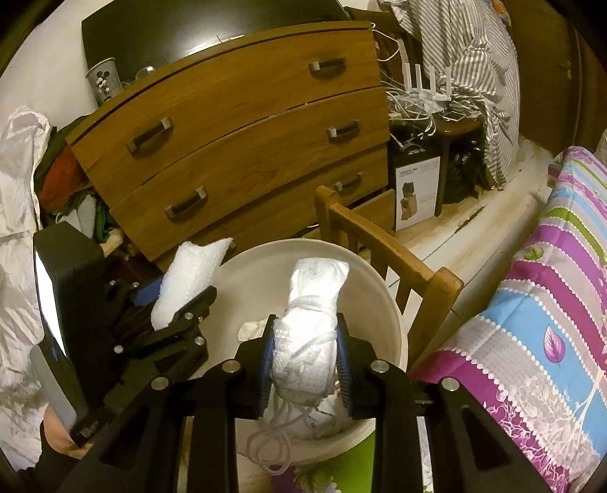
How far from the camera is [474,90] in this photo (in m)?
0.682

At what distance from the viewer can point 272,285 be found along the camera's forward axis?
0.339 meters

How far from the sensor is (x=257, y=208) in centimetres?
62.5

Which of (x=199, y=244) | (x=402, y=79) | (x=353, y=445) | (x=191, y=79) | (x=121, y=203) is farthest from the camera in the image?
(x=402, y=79)

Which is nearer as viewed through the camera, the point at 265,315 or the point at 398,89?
the point at 265,315

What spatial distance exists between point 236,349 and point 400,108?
89.6 cm

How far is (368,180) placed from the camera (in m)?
0.753

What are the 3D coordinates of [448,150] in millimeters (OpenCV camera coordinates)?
(566, -387, 761)

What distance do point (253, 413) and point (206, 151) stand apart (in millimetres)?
520

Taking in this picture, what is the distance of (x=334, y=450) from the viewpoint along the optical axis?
0.459ft

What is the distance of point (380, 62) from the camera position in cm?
78.5

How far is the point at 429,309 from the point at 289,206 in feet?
1.670

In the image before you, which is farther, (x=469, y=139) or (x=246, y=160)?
(x=469, y=139)

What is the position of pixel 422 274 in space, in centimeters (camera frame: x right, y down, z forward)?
(12.9, 2.9, 23.6)

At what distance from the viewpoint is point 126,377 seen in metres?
0.093

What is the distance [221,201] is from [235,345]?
1.159 feet

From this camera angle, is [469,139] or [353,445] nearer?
[353,445]

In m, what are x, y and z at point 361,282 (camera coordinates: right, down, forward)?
(0.065, 0.040, 0.262)

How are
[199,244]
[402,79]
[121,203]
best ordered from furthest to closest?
[402,79] > [199,244] > [121,203]

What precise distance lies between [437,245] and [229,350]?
871 mm

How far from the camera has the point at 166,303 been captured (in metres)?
0.182

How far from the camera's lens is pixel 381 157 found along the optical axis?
0.716m

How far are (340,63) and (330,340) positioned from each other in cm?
62.6
